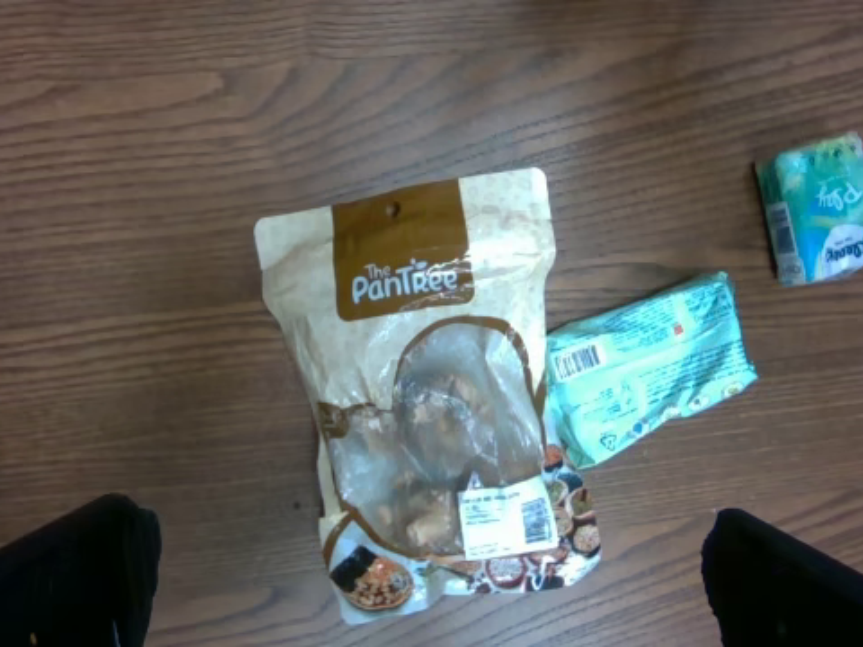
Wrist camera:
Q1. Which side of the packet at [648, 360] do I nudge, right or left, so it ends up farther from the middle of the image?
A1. left

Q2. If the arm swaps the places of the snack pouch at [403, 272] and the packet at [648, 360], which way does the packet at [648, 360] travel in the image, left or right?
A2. left

